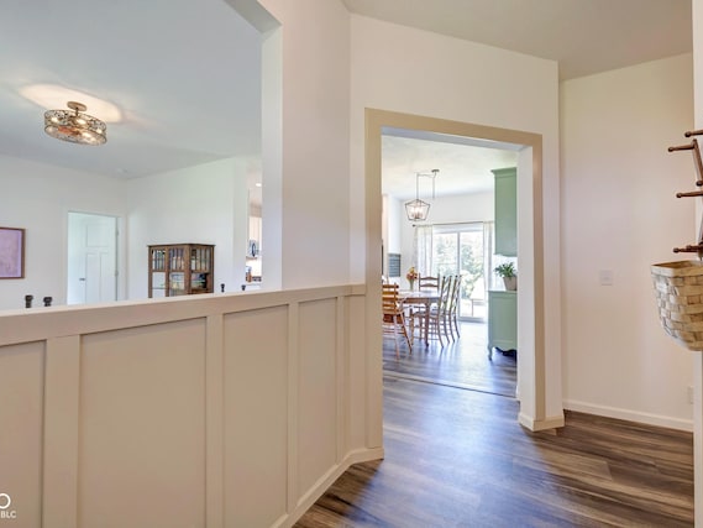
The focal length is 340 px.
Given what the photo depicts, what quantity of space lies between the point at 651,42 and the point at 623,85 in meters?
0.34

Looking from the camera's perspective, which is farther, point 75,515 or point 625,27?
point 625,27

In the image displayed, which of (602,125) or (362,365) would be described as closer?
(362,365)

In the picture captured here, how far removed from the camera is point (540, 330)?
2.43 meters

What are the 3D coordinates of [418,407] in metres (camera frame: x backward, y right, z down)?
(-2.82, 0.56, 1.20)

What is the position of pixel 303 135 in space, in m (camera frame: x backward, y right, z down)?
(-1.66, -0.24, -0.63)

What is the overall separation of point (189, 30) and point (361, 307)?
6.59ft

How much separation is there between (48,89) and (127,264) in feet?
11.2

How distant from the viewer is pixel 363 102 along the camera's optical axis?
208cm

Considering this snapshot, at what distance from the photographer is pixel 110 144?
408 centimetres

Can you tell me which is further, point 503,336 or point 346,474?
point 503,336

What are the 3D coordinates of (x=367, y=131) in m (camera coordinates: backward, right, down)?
(-2.07, 0.10, -0.81)

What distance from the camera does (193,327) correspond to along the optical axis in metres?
1.08

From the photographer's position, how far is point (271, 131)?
1.55m

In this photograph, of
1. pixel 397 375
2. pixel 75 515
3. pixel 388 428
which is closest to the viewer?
pixel 75 515

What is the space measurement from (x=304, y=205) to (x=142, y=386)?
103cm

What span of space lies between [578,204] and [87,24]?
3641 millimetres

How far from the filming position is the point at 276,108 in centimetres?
155

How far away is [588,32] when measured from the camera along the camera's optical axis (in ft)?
7.33

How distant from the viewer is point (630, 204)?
2582mm

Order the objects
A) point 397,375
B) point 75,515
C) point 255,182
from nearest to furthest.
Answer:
1. point 75,515
2. point 397,375
3. point 255,182

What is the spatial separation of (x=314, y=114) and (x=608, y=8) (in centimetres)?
192

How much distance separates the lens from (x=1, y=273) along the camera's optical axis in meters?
4.41
